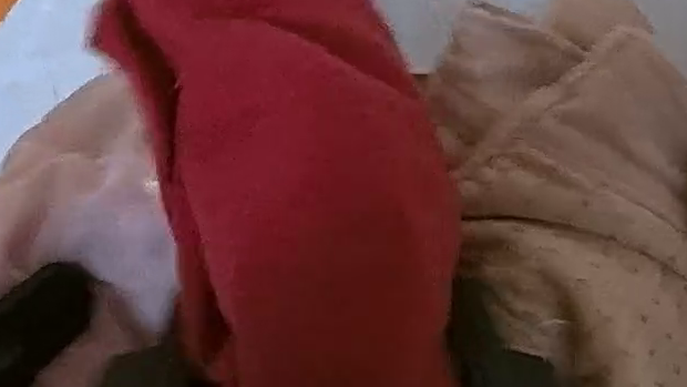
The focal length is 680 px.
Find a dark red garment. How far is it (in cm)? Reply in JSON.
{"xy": [306, 202], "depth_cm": 8.3}
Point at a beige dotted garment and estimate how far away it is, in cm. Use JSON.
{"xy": [594, 202], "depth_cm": 11.1}
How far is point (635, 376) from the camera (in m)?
0.108
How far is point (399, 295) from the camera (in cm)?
8.3
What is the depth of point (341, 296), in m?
0.081
